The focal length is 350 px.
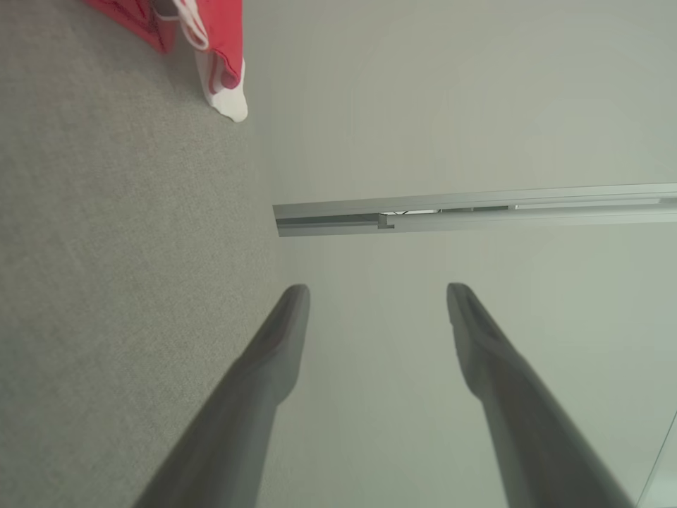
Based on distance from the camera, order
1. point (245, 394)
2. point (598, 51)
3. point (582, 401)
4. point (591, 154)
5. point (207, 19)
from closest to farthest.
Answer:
1. point (245, 394)
2. point (207, 19)
3. point (598, 51)
4. point (591, 154)
5. point (582, 401)

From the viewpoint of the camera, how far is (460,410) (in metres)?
0.857

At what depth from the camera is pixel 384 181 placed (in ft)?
2.101

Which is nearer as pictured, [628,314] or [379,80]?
[379,80]

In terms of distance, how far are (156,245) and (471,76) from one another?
1.778ft

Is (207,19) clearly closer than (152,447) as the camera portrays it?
Yes

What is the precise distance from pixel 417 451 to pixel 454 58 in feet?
3.144

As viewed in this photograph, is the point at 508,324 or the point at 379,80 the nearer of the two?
the point at 379,80

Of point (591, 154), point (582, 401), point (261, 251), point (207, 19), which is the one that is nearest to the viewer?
point (207, 19)

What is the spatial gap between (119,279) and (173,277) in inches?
1.41

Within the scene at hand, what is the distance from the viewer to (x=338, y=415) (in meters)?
0.937

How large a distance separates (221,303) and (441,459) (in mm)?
958

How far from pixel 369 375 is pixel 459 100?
64.4 cm

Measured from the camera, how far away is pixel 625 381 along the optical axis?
73.4cm

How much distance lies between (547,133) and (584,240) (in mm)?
230

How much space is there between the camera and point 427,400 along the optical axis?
2.831ft

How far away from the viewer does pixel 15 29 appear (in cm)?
12.2

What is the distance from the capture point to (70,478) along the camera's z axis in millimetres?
142

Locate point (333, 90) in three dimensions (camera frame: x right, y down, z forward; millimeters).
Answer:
(-7, -275, 585)

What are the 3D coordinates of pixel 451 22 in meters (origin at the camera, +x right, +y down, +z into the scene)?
(0.173, -0.358, 0.506)

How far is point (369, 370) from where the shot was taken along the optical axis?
2.792 ft

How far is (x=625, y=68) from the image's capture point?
479 mm

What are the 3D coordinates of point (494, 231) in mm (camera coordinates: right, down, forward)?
(304, -44, 647)
